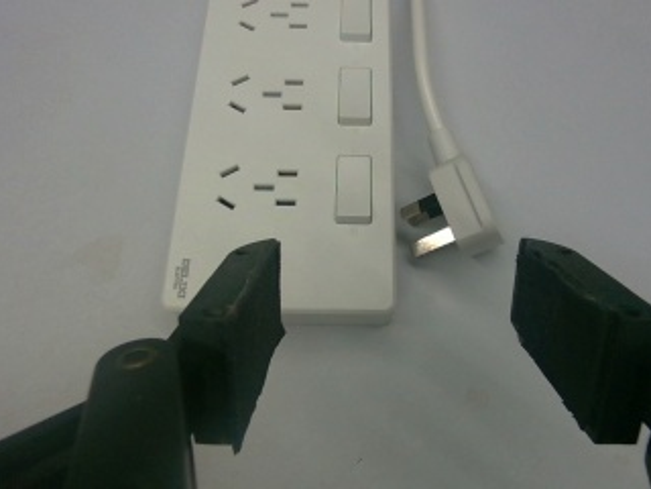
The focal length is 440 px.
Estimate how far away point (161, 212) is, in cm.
19.8
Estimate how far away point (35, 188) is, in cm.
20.2
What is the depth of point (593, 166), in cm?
20.8
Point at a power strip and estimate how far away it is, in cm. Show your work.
Pixel: (287, 176)
Edges: (184, 161), (391, 161)
Size in the image = 391 - 184 = 207 px
True size ≈ 8.5 cm
Depth = focal length × true size / size in the image = 440 × 8.5 / 207 = 18.1 cm
